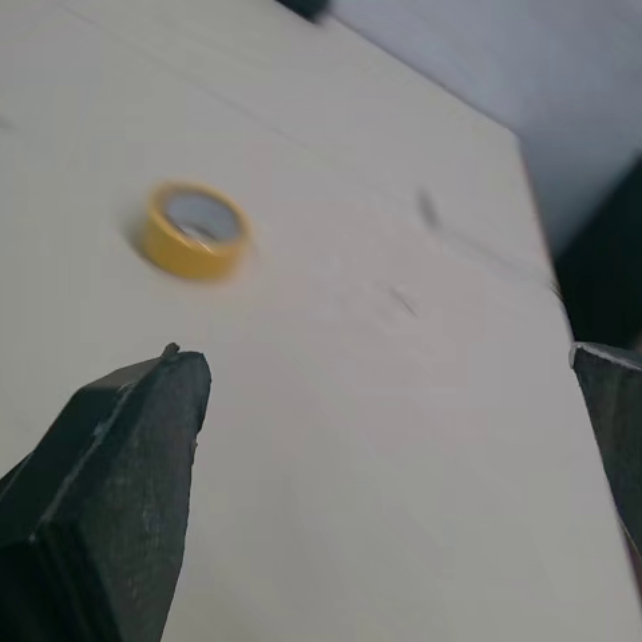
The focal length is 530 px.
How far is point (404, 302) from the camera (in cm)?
30.9
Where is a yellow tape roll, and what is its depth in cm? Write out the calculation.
Location: (198, 230)
Endpoints: (147, 223), (247, 240)
Span in the image = √((247 - 147)² + (240 - 223)²) = 101 px
True span ≈ 4.4 cm
Depth = focal length × true span / span in the image = 530 × 4.4 / 101 = 23.1 cm
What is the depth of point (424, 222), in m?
0.398
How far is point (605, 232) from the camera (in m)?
0.824
